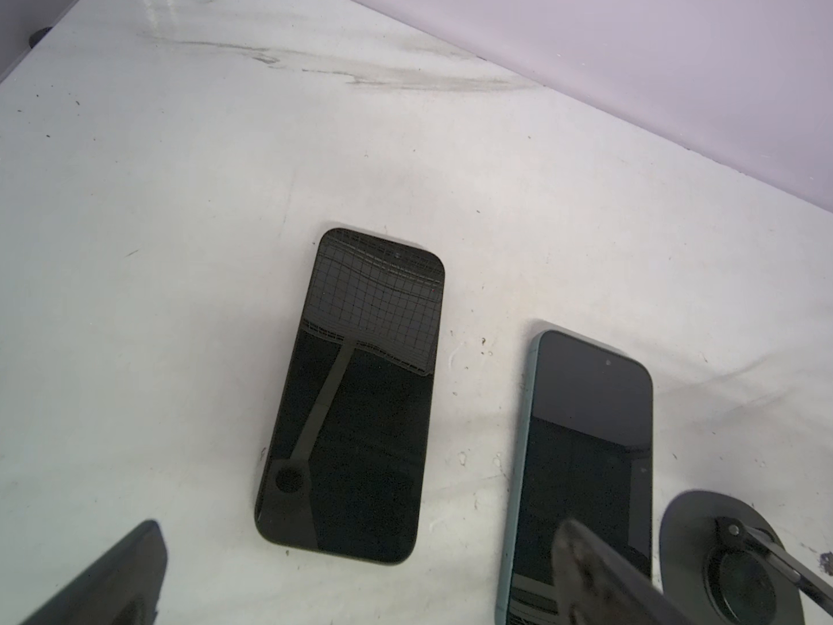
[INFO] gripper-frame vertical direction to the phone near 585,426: down
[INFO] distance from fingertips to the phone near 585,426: 0.16 metres
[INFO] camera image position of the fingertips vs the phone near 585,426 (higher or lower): lower
